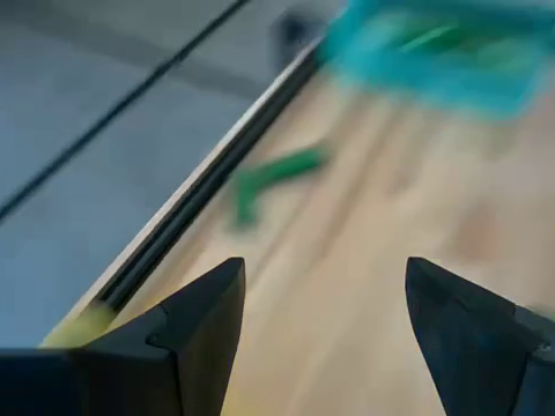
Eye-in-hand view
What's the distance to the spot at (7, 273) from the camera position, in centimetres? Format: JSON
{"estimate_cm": 147.9}
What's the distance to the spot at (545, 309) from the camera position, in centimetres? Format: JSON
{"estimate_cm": 30.2}
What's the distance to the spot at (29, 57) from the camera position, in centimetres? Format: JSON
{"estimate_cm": 229.3}
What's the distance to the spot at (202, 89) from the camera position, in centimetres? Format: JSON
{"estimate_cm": 195.2}
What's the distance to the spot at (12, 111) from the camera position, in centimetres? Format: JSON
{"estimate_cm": 203.0}
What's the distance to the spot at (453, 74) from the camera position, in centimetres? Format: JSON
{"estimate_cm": 42.8}
